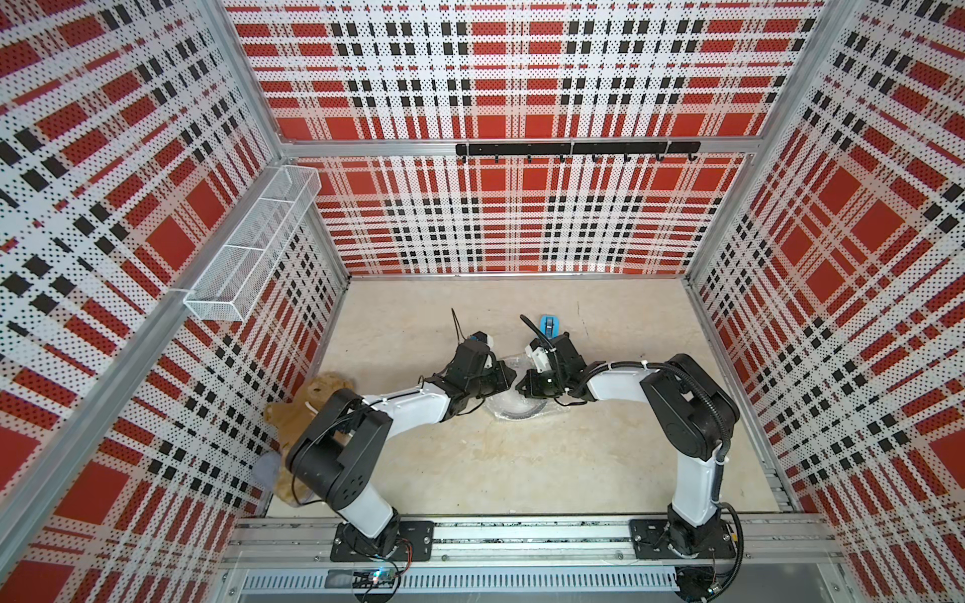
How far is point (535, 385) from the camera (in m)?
0.868
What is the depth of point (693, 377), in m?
0.547
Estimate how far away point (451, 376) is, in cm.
73.1
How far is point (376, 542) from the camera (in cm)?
63.5
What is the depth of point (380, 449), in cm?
48.8
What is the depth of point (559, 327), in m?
1.075
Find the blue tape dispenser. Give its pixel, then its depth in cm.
(549, 325), 104.6 cm
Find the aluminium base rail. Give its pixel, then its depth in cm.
(514, 555), 74.6 cm
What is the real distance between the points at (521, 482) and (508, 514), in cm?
7.1
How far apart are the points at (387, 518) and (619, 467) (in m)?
0.516
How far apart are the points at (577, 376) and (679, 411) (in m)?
0.246
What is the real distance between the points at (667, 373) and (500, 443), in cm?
46.1
